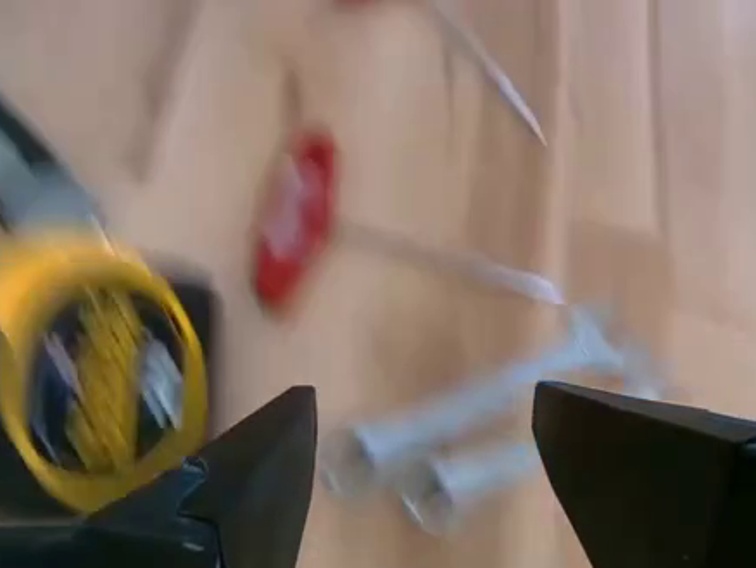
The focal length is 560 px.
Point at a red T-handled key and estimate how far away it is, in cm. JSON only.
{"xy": [299, 214], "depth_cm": 22.1}
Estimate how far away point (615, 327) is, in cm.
24.1
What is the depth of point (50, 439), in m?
0.146
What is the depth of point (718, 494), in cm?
6.4
